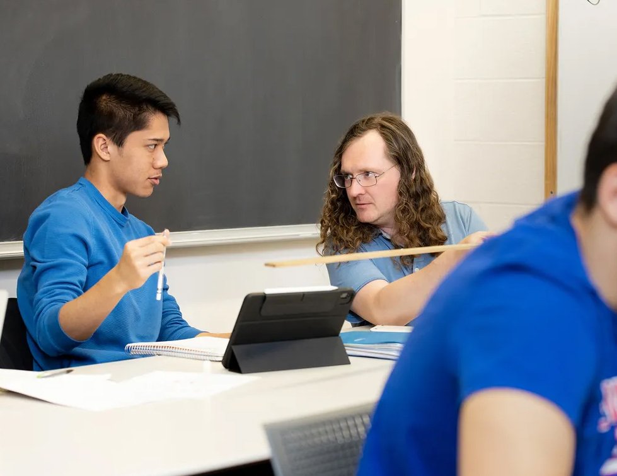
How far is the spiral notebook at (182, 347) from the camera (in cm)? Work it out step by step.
Endpoints: (127, 344), (225, 352)
Physical size ≈ 19.4 cm
Size in the image = sqrt((225 - 127)^2 + (352 - 344)^2) = 98 px
Focal length ≈ 1540 px
Distance from the camera = focal length * physical size / size in the image = 1540 * 19.4 / 98 = 304.9 cm
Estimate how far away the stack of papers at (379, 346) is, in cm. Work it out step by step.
Endpoints: (340, 334), (407, 337)
Physical size ≈ 13.3 cm
Size in the image = sqrt((407 - 340)^2 + (337 - 334)^2) = 67 px
Distance from the camera = focal length * physical size / size in the image = 1540 * 13.3 / 67 = 305.7 cm
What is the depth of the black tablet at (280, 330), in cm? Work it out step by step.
Endpoints: (222, 362), (347, 355)
Physical size ≈ 23.9 cm
Size in the image = sqrt((347 - 222)^2 + (362 - 355)^2) = 125 px
Distance from the camera = focal length * physical size / size in the image = 1540 * 23.9 / 125 = 294.4 cm
